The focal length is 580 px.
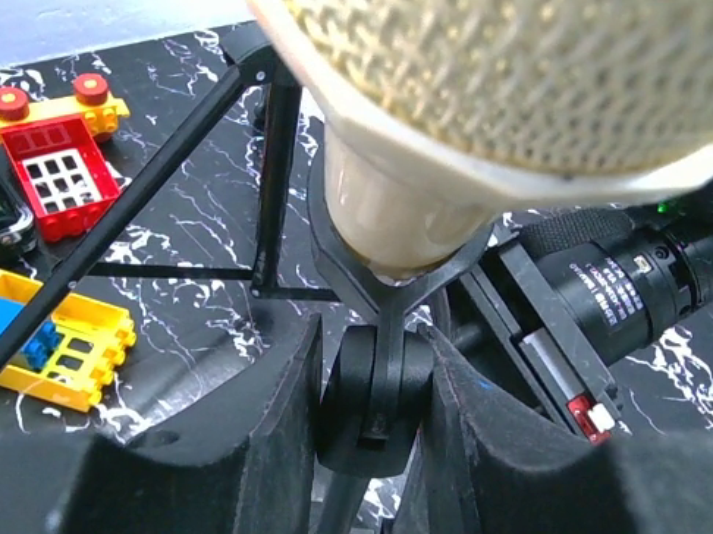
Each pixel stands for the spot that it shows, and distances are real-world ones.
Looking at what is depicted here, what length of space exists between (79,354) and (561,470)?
0.426 meters

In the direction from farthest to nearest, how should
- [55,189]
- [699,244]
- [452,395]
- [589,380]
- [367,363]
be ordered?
[55,189] → [699,244] → [589,380] → [367,363] → [452,395]

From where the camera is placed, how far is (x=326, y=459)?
8.7 centimetres

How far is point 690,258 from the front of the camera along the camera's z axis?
22.8 centimetres

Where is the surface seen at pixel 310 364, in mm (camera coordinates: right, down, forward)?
(-9, 19, 110)

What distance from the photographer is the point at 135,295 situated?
17.53 inches

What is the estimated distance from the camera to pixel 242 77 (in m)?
0.270

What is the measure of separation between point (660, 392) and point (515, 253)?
34.6 centimetres

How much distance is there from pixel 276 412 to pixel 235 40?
0.232 metres

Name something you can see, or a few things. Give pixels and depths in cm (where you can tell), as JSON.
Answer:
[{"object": "level-lying mic", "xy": [549, 41]}, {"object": "music stand legs", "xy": [267, 173], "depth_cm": 34.8}]

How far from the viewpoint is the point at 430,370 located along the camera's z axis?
0.355 feet

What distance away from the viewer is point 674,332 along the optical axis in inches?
20.87

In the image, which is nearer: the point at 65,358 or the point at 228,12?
the point at 65,358

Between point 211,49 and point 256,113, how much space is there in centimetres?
13.1

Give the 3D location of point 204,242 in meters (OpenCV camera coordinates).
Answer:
(-0.128, -0.020, 0.491)

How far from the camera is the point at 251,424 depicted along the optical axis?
8.2 centimetres

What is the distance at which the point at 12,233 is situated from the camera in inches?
16.56

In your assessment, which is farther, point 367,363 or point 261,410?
point 367,363
